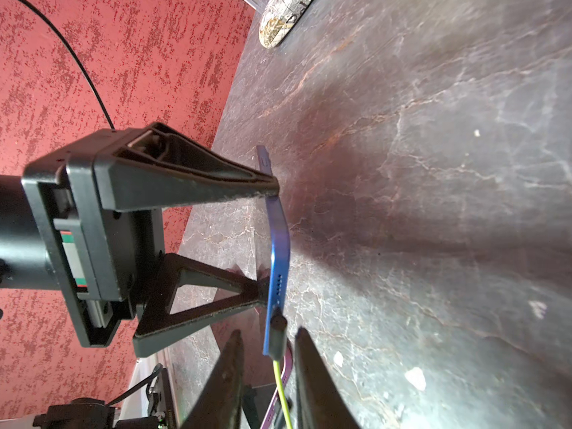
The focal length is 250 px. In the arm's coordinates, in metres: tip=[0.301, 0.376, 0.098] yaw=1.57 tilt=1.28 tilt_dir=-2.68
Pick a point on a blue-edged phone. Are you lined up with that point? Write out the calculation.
Blue-edged phone: at (273, 244)
Where the gripper would land if lowered straight down: (394, 355)
Gap right in the picture ≈ 0.013 m (measured parallel to the ground, though from here the point appears left of the landing spot)
Gap up in the picture ≈ 0.034 m
Picture right, in the arm's axes = (cos(yaw), sin(yaw)) = (cos(1.57), sin(1.57)) = (0.001, 1.000)
Picture up, in the arm's axes = (-sin(yaw), cos(yaw)) = (-1.000, 0.001)
Move = gap right × picture right + gap up × picture up = 0.013 × (0.001, 1.000) + 0.034 × (-1.000, 0.001) = (-0.034, 0.013) m
Target = tip + move = (0.301, 0.376) + (-0.034, 0.013) = (0.267, 0.389) m
Length of the move = √((-0.034)² + 0.013²) = 0.036 m
Lined up (within 0.02 m)? 0.036 ≥ 0.02, so no
